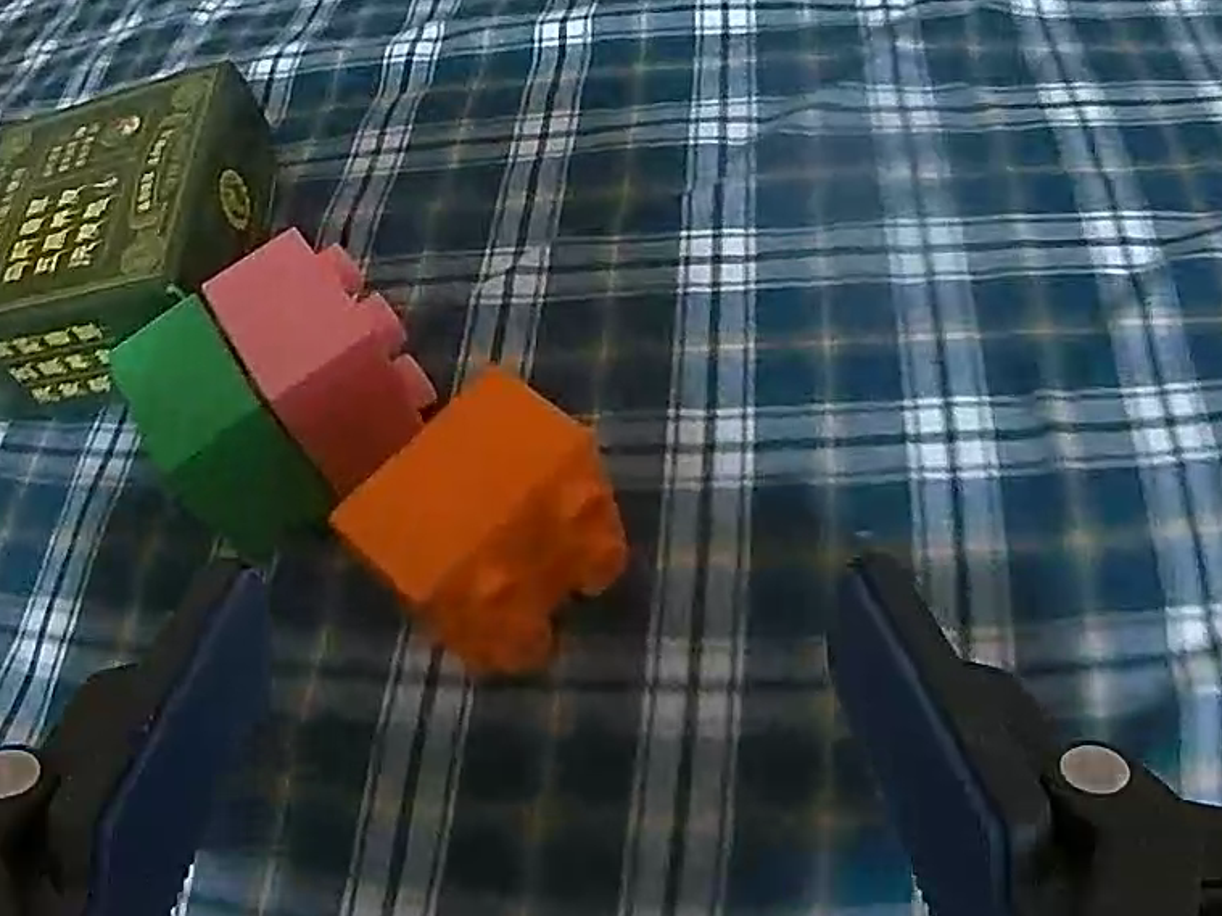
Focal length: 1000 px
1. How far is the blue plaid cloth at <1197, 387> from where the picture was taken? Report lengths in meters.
0.14
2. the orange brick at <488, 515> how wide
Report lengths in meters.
0.03
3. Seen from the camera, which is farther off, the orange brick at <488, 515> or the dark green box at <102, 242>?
dark green box
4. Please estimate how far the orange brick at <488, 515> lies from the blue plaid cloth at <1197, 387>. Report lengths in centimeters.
12
